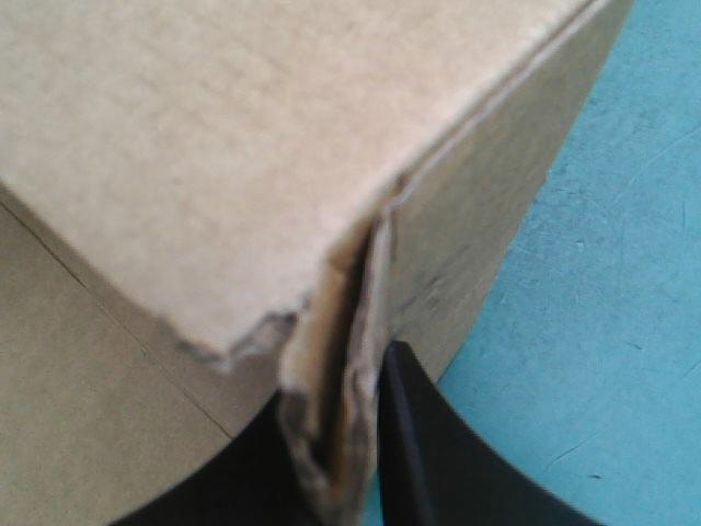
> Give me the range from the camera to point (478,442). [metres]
0.081 m
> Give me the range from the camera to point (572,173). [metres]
0.257 m
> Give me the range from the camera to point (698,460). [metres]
0.213 m
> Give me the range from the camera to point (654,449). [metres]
0.217 m
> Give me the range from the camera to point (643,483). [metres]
0.214 m
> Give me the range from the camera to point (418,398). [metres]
0.093 m
